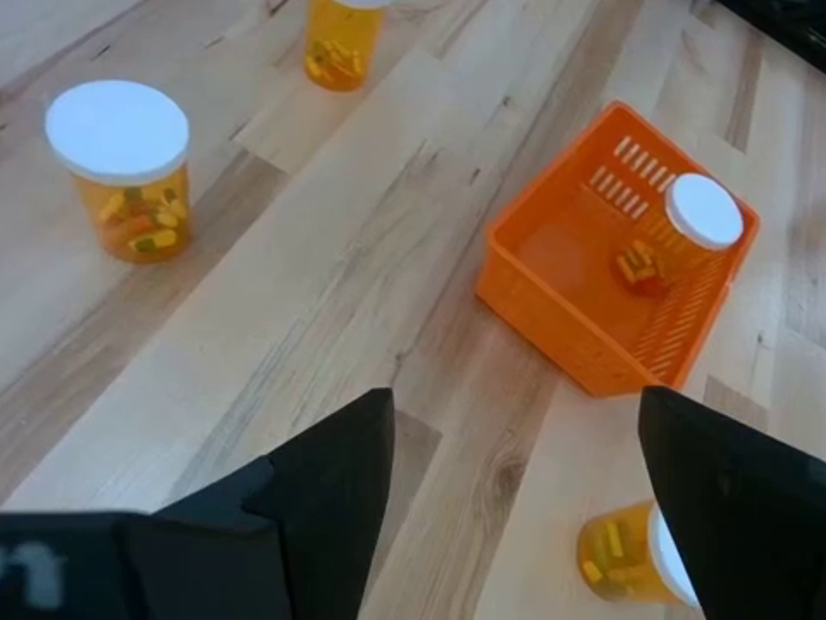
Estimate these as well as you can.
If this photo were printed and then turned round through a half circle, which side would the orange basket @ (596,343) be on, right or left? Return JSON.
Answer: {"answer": "left"}
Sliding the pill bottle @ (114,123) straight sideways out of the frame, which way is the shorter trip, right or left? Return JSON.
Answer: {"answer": "left"}
